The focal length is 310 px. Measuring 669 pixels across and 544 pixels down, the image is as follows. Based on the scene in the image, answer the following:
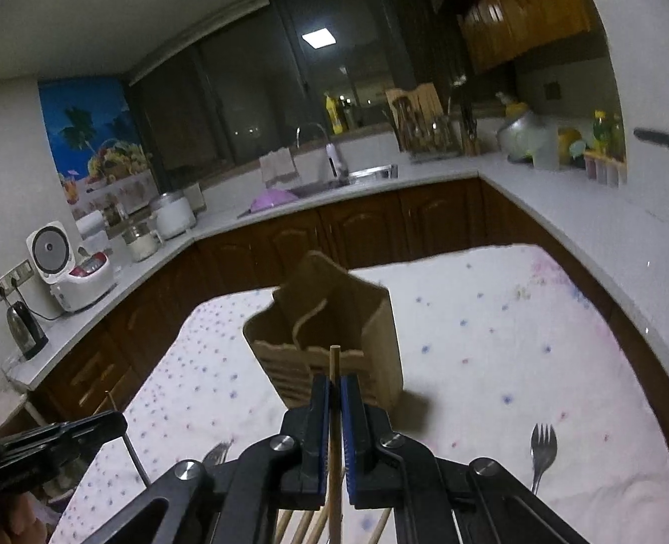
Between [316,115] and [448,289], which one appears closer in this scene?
[448,289]

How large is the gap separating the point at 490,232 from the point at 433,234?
0.257m

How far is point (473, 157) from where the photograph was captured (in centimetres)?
139.1

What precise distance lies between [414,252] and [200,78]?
1952 mm

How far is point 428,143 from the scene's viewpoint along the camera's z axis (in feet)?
4.804

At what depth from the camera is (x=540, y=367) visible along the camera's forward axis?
11.92 inches

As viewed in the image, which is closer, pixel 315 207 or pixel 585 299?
pixel 585 299

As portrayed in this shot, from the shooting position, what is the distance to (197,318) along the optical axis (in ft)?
2.269

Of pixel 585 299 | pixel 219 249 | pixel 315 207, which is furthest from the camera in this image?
pixel 219 249

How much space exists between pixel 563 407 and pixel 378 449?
0.309 metres

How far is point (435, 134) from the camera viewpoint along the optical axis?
1.430 meters

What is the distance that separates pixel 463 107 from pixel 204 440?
165.1cm

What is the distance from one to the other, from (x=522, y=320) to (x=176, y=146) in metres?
2.485

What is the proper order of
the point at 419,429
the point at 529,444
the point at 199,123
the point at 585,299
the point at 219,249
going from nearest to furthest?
the point at 529,444, the point at 419,429, the point at 585,299, the point at 219,249, the point at 199,123

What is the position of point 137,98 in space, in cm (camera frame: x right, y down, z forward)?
(-159.8, -148.8, 187.4)

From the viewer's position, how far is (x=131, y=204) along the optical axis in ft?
6.126

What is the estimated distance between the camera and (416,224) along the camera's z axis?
130.1 centimetres

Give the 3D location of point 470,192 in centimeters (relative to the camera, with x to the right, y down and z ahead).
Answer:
(56.9, -34.2, 118.4)

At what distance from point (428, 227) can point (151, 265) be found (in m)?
1.279

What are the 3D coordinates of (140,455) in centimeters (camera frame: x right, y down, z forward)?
(-29.2, 26.7, 33.3)

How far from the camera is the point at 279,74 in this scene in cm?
173.4

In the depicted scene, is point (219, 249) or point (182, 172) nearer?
point (219, 249)

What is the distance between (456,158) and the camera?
1471 millimetres
